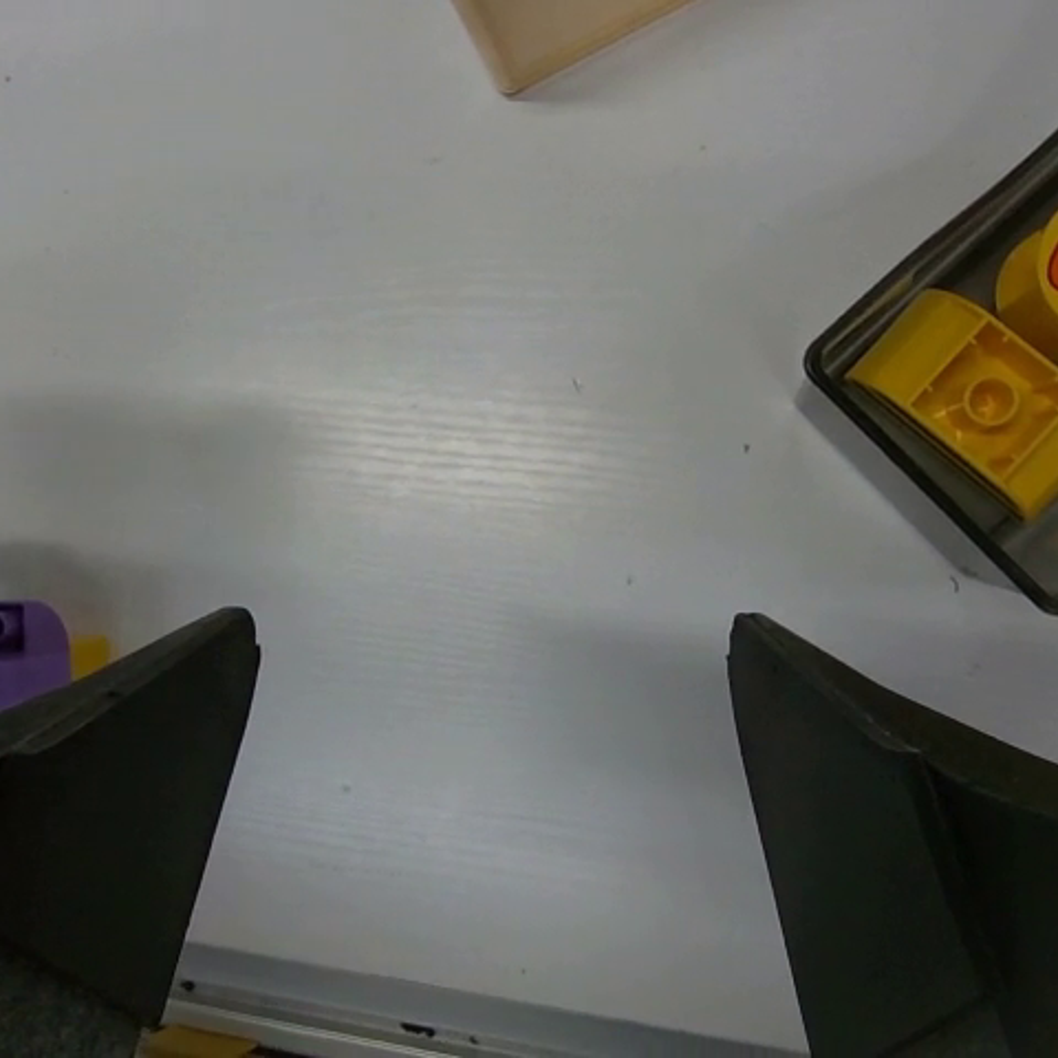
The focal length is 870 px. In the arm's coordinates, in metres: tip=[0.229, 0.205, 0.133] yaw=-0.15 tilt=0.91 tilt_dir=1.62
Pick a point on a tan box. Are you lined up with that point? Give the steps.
Tan box: pixel (558, 34)
Where the gripper would land, going straight down: (600, 590)
Offset right in the picture: about -0.012 m
Offset up in the picture: about 0.170 m
Picture right, in the arm's axes = (cos(yaw), sin(yaw)) = (cos(-0.15), sin(-0.15)) = (0.989, -0.149)
Picture up, in the arm's axes = (-sin(yaw), cos(yaw)) = (0.149, 0.989)
Move = offset right * picture right + offset up * picture up = -0.012 * (0.989, -0.149) + 0.170 * (0.149, 0.989) = (0.013, 0.170) m
Goal = tip + move = (0.229, 0.205) + (0.013, 0.170) = (0.242, 0.375) m
Length of the move = sqrt(0.013^2 + 0.170^2) = 0.170 m
Lined up (within 0.02 m)? 0.170 >= 0.02, so no
